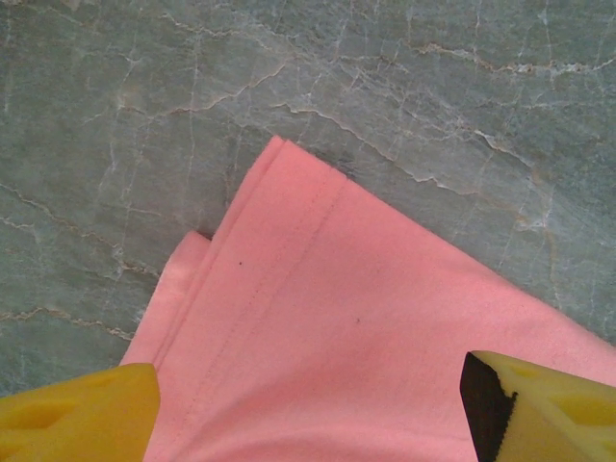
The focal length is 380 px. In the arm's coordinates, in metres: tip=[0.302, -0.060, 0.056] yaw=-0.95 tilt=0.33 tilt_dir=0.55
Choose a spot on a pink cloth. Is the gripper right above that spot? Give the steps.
Pink cloth: at (309, 336)
Spot straight below the gripper: (306, 312)
Error right in the picture: about 0.001 m
Error up in the picture: about -0.009 m
Picture right, in the arm's axes = (cos(yaw), sin(yaw)) = (cos(-0.95), sin(-0.95)) = (0.582, -0.813)
Picture up, in the arm's axes = (-sin(yaw), cos(yaw)) = (0.813, 0.582)
Move = error right * picture right + error up * picture up = 0.001 * (0.582, -0.813) + (-0.009) * (0.813, 0.582) = (-0.007, -0.006) m
New position = tip + move = (0.302, -0.060) + (-0.007, -0.006) = (0.295, -0.066) m
Length of the move = sqrt((-0.007)^2 + (-0.006)^2) = 0.009 m
Lined up (within 0.02 m)? 0.009 < 0.02, so yes
